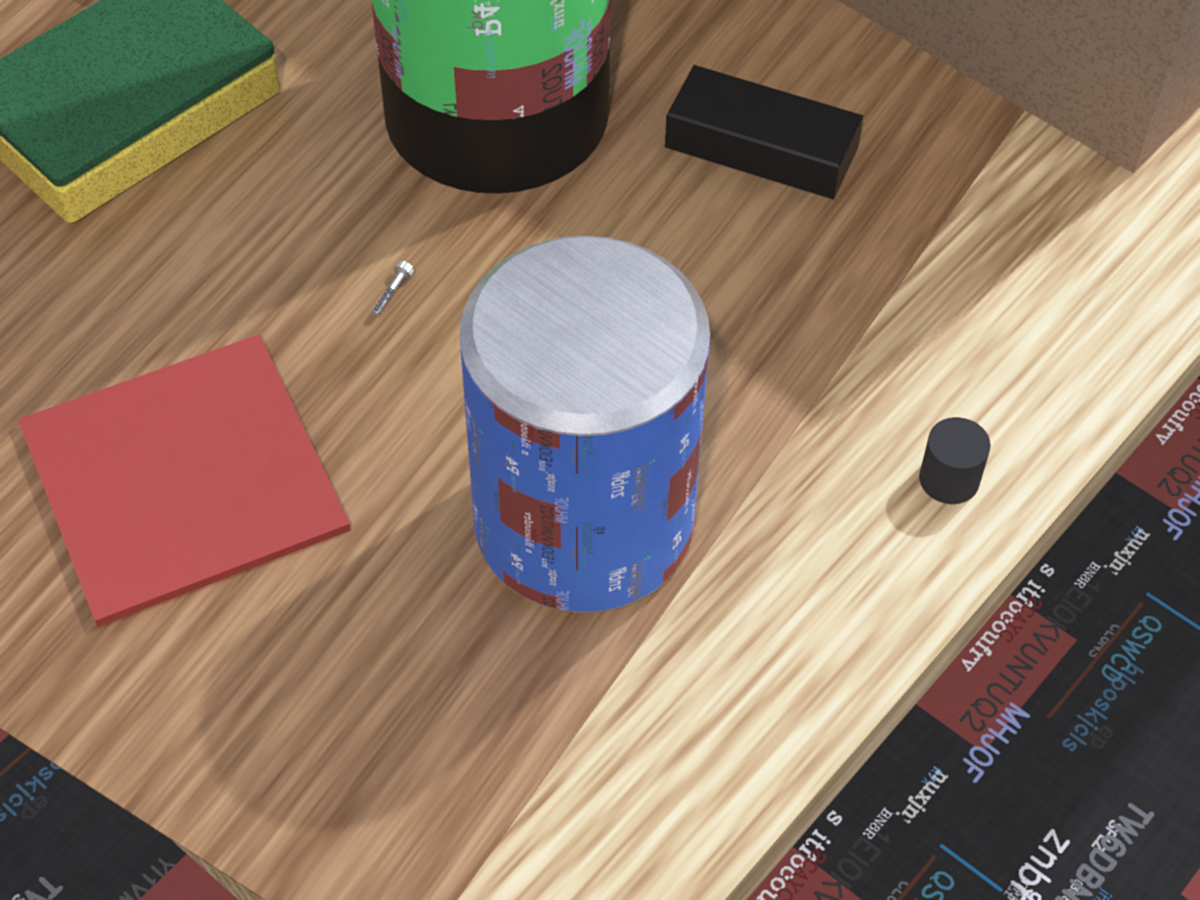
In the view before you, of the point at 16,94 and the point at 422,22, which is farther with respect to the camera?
the point at 16,94

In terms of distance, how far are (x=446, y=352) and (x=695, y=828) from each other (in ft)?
0.66

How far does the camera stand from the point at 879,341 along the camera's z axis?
0.74 m

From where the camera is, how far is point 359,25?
32.58 inches

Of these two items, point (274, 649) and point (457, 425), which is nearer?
point (274, 649)

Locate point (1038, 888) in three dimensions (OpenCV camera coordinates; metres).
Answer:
(0.286, 0.286, 1.336)

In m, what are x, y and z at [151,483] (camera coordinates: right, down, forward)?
(-0.152, 0.011, 0.695)

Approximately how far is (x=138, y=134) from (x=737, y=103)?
22.5 cm

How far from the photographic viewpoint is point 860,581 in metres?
0.68

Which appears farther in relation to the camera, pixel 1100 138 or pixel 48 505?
pixel 1100 138

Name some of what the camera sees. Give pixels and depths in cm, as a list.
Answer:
- can (584, 420): 58.4 cm
- tile (181, 478): 69.7 cm

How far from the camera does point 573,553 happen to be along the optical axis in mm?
638

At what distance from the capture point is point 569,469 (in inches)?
23.63

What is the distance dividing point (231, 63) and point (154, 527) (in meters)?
0.20

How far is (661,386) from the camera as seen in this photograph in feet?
1.93

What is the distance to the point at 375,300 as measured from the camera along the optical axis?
0.75 m

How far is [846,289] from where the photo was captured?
2.467 feet

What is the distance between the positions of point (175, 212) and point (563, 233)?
14.6 centimetres
